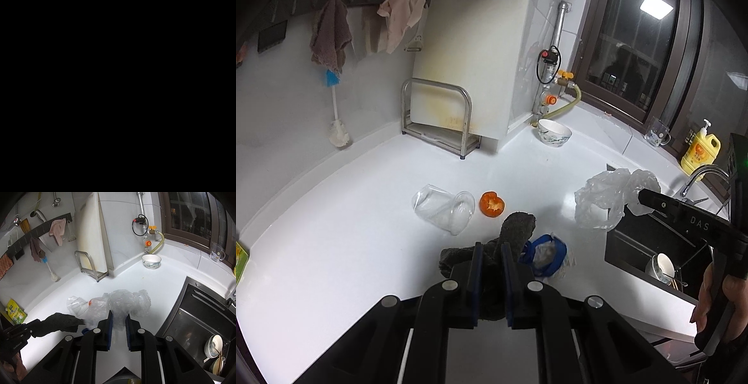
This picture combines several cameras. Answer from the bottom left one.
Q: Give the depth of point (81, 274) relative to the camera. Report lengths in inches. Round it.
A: 23
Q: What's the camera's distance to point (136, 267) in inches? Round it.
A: 21
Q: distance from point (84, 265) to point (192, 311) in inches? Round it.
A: 29
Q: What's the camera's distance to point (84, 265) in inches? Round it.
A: 20
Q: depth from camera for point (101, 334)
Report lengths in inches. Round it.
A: 3
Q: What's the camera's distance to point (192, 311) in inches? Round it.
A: 17
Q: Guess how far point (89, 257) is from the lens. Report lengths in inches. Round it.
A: 15
